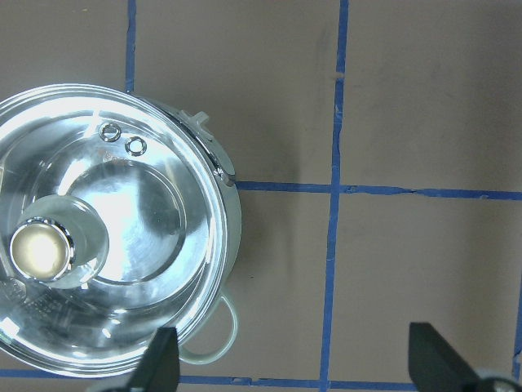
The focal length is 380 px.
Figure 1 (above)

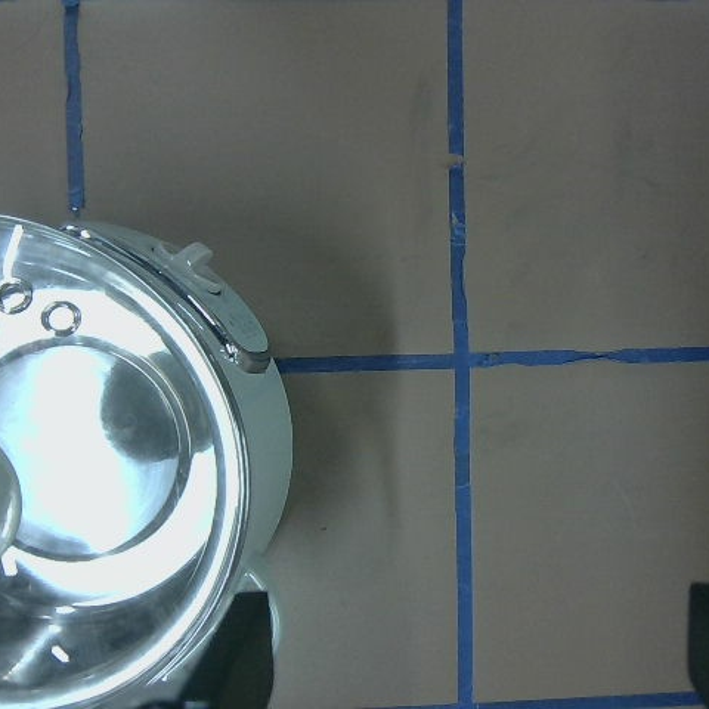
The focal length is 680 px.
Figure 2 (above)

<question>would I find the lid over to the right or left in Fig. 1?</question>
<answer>left</answer>
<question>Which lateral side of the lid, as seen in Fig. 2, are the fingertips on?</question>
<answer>right</answer>
